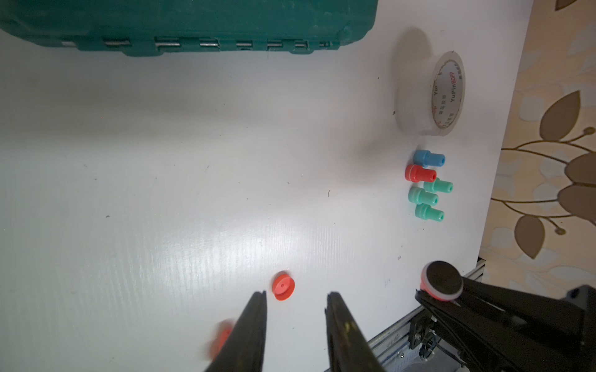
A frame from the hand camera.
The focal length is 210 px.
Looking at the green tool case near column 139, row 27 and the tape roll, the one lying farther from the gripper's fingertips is the tape roll.
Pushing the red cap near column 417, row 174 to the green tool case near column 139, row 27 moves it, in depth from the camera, closer
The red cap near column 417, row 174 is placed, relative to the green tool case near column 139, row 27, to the right in this shot.
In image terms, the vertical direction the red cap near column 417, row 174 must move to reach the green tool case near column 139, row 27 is up.
